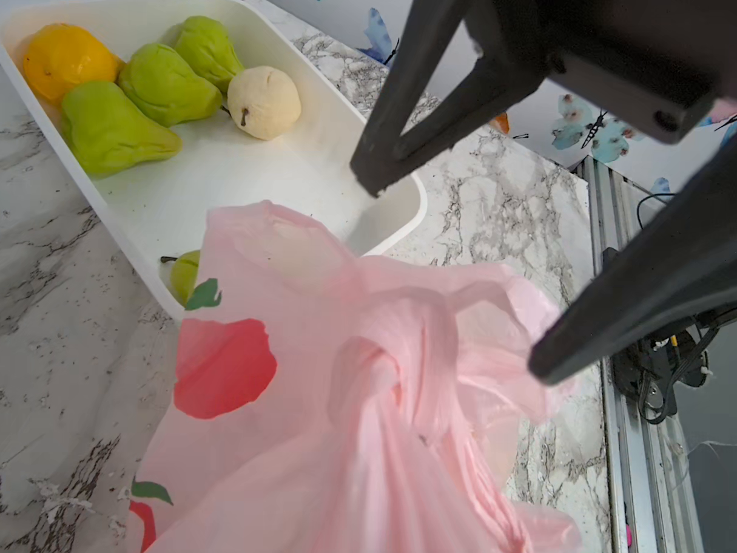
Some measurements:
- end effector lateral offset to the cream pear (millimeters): left 119
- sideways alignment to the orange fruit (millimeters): left 266
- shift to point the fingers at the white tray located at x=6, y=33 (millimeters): left 308, up 66
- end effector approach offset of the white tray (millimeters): 299
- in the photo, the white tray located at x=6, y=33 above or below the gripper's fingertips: above
